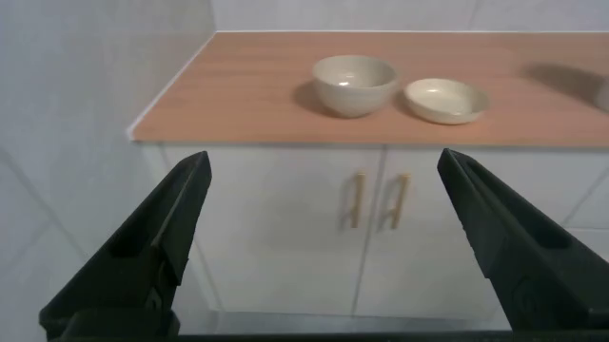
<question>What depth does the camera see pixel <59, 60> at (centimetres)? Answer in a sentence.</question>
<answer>Relative to the camera, pixel <59, 60> sits at a depth of 33.4 cm.</answer>
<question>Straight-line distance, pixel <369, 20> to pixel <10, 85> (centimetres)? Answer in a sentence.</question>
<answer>Pixel <369, 20> and pixel <10, 85> are 80.3 cm apart.</answer>
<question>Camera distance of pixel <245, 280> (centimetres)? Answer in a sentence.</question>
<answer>The z-distance from the camera to pixel <245, 280> is 74.5 cm.</answer>
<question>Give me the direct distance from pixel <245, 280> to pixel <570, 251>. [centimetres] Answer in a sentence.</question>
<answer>A straight line from pixel <245, 280> to pixel <570, 251> would be 73.9 cm long.</answer>
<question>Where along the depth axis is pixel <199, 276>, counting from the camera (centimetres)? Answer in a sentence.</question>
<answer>Pixel <199, 276> is at a depth of 73.7 cm.</answer>
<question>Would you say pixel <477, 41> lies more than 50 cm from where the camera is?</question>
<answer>Yes</answer>
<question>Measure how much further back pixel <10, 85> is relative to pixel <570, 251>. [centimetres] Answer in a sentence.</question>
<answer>Along the viewing axis, pixel <10, 85> lies beyond pixel <570, 251> by 21.0 cm.</answer>
